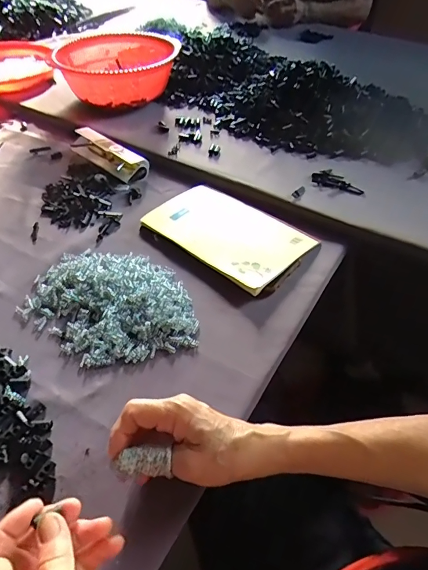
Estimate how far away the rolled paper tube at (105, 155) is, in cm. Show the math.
Edges: (74, 131), (148, 172)
Actual size ≈ 13.9 cm
Apparent size = √((148 − 74)² + (172 − 131)²) = 85 px
Focal length ≈ 410 px
Distance = focal length × actual size ÷ apparent size = 410 × 13.9 ÷ 85 = 67.0 cm
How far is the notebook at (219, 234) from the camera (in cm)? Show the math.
Edges: (170, 198), (290, 272)
Actual size ≈ 19.1 cm
Apparent size = √((290 − 170)² + (272 − 198)²) = 141 px
Distance = focal length × actual size ÷ apparent size = 410 × 19.1 ÷ 141 = 55.5 cm
